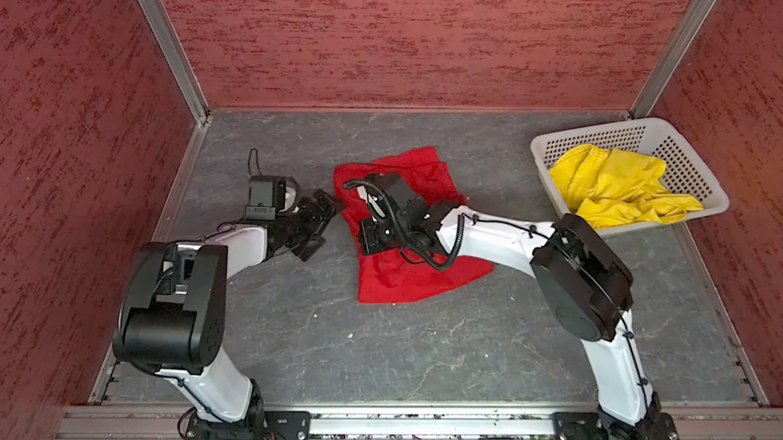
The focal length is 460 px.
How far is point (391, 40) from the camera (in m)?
1.10
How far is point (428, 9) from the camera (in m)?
1.04
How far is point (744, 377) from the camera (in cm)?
84.5
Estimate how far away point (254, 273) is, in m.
0.94
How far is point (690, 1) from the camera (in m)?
1.02
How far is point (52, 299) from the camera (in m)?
0.74
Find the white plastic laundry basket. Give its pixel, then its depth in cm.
(685, 170), 103.8 cm
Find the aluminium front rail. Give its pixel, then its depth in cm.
(754, 439), 76.9 cm
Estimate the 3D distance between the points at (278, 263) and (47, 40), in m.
0.56
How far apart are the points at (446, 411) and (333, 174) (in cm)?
55.7
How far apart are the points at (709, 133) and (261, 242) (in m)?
0.96
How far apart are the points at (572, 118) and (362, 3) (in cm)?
63.6
